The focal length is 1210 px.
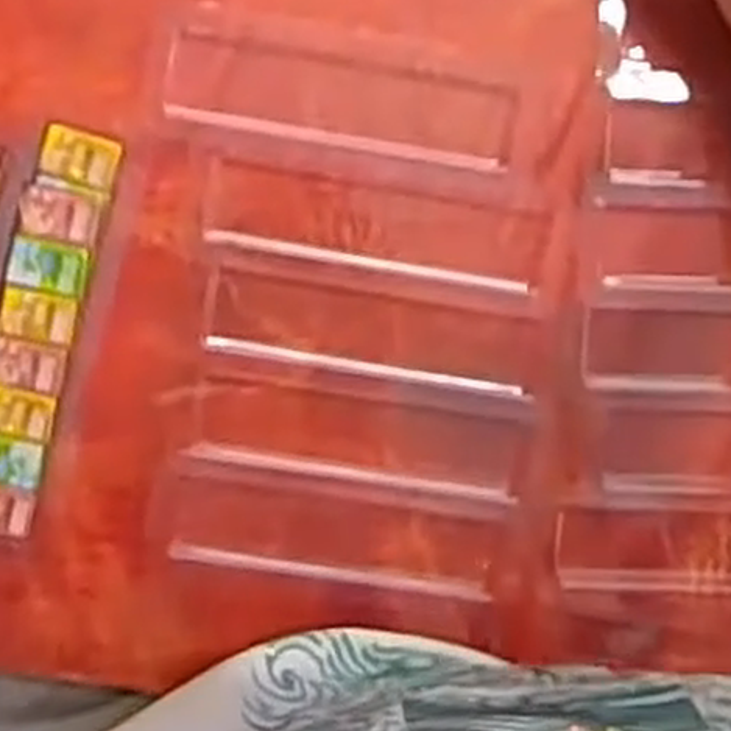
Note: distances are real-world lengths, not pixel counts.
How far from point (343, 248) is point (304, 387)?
0.173 feet

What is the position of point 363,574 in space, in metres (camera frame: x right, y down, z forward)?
(-0.001, 0.078, 0.460)

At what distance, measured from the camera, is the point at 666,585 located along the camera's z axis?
47.5 cm

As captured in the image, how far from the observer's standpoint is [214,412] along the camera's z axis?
443 millimetres

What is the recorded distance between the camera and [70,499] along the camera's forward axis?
448 millimetres

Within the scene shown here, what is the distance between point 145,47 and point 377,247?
109 mm

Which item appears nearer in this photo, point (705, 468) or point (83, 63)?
point (83, 63)

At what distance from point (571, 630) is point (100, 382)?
201 mm

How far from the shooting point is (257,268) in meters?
0.435

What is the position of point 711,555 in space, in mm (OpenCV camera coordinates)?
(133, 73, 474)

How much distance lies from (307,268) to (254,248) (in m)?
0.021

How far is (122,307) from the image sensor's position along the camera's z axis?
1.407ft

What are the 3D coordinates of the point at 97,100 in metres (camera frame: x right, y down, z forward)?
(-0.095, -0.094, 0.422)

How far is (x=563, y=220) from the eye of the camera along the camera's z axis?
0.439 meters

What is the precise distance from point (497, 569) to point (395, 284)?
0.115m

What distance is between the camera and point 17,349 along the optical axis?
0.408 m

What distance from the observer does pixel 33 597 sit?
45.1 centimetres

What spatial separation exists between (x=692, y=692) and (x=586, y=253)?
0.514ft

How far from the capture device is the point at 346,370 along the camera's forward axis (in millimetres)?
442
